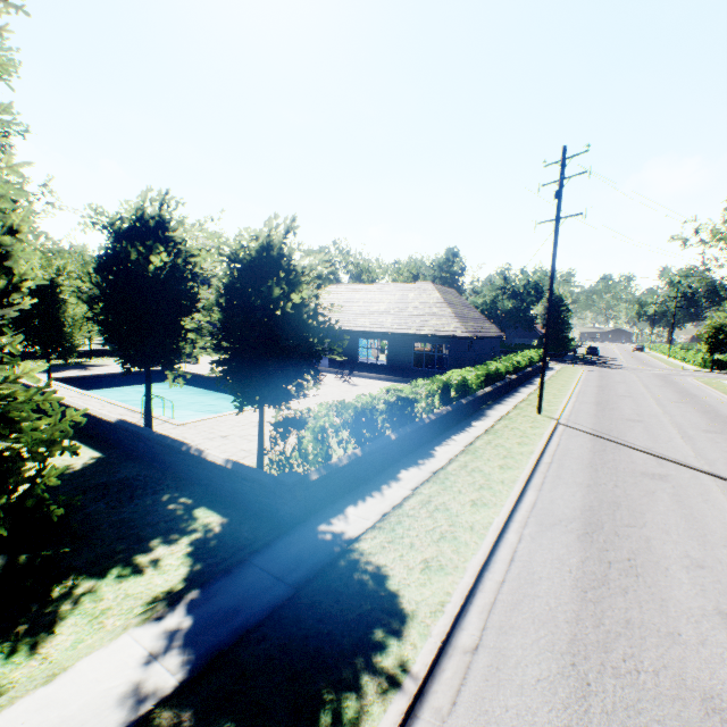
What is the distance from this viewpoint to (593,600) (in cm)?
557

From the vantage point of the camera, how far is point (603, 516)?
8.13 meters

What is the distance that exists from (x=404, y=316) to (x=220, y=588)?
25320mm

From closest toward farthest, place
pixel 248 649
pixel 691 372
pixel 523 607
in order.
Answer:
pixel 248 649
pixel 523 607
pixel 691 372

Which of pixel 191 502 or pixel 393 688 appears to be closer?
pixel 393 688

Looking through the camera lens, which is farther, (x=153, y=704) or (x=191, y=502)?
(x=191, y=502)

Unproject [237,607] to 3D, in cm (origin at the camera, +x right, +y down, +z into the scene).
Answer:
(-174, 337, 503)

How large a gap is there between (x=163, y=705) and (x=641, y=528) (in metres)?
8.84

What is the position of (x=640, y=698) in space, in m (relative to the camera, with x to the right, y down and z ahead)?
(3.12, 3.77, 4.10)

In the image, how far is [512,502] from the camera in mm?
8367

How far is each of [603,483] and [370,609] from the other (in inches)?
318

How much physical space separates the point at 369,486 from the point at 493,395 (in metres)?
13.7

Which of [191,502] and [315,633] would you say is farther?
[191,502]

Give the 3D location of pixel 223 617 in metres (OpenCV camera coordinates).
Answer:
(-1.87, 3.38, 4.84)

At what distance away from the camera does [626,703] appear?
403cm

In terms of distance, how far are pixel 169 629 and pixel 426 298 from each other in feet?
91.6

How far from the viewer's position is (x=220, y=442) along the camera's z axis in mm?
11875

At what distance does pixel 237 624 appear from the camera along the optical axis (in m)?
4.75

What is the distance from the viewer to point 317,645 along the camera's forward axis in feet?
14.7

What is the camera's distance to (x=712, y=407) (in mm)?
21391

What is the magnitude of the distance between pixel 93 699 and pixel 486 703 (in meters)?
4.15

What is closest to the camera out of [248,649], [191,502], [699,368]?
[248,649]

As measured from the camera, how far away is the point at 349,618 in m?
4.90
